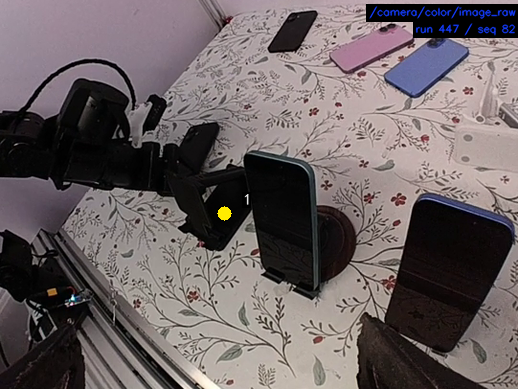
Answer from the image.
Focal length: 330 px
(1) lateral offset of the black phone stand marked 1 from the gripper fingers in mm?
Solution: 12 to the right
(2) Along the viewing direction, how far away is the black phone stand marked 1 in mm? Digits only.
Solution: 423
